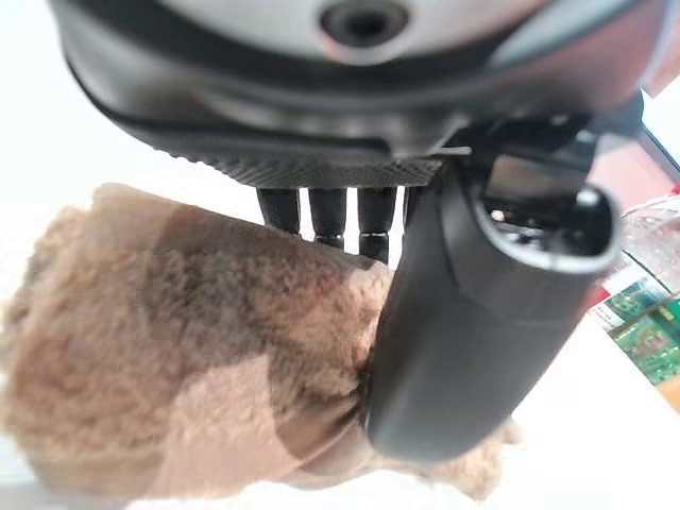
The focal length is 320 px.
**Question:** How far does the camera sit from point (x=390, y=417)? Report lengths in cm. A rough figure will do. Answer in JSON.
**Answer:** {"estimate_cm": 9}

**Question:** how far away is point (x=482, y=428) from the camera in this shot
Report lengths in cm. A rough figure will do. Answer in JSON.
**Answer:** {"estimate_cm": 8}

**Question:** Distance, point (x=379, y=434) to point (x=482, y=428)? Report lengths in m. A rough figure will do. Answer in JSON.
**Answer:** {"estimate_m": 0.03}

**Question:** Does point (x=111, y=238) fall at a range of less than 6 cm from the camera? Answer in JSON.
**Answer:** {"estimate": false}

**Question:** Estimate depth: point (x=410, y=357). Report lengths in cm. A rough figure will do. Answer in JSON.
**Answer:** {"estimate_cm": 8}

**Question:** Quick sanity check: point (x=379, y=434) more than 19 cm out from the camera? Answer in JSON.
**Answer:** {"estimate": false}

